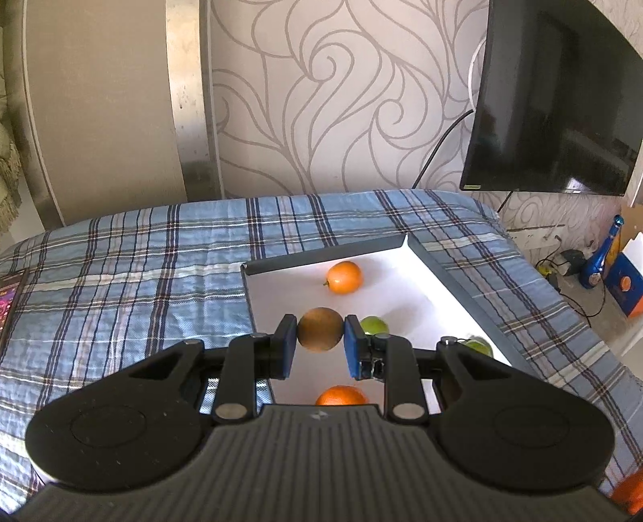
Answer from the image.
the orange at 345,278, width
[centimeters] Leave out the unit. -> 3.3
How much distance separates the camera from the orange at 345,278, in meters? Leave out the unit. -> 0.274
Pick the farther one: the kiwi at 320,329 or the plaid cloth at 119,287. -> plaid cloth
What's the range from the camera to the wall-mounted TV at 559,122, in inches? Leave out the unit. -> 18.5
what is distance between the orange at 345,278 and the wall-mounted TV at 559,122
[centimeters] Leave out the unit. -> 63.7
